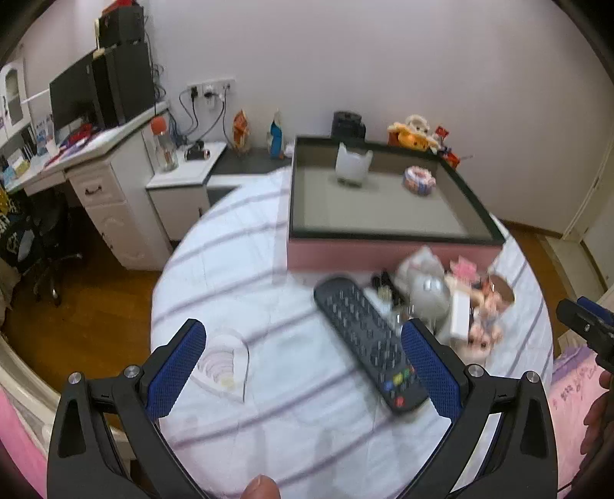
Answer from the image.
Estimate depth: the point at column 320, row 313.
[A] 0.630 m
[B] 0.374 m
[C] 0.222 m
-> C
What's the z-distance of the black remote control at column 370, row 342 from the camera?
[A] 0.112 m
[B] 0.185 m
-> B
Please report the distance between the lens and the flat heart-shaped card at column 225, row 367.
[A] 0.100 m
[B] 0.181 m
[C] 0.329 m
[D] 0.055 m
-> B
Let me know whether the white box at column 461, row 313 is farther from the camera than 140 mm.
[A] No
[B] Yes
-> B
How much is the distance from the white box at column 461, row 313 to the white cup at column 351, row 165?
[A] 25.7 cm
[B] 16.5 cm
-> A
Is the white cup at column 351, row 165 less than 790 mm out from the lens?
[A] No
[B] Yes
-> B
